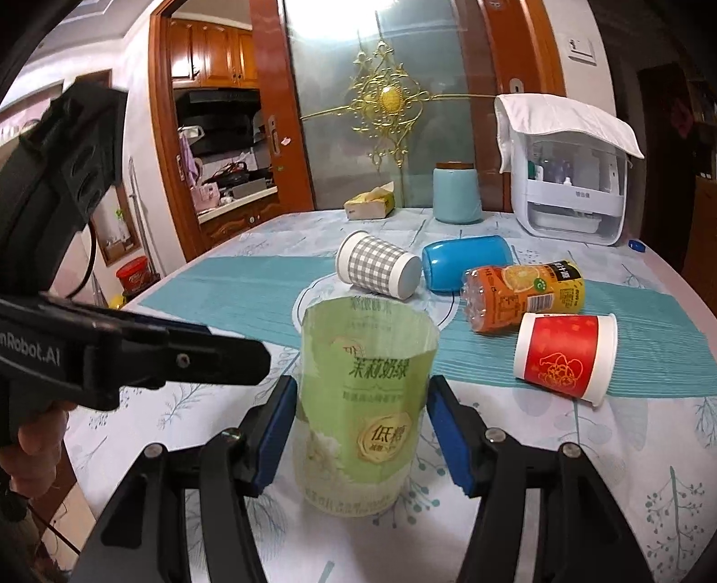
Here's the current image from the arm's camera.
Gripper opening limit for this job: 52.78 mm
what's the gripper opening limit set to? 52.78 mm
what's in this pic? A black gripper has its jaws on either side of a light green cup with Chinese text, on a table with several other cups and a bottle lying on their sides.
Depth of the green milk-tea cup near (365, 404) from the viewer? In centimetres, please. 8.6
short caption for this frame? Gripper around a green cup on a cluttered table
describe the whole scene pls A table with a white leaf-patterned cloth and a teal band holds a pale green cup between two gripper jaws, with a checked cup, a blue cup, an orange drink bottle and a red paper cup lying behind it. Further back are a tissue box, a light blue jar and a white container with a cloth draped on top. Behind the table there's a glass-paneled door with gold decoration, and a kitchen is visible to the left.
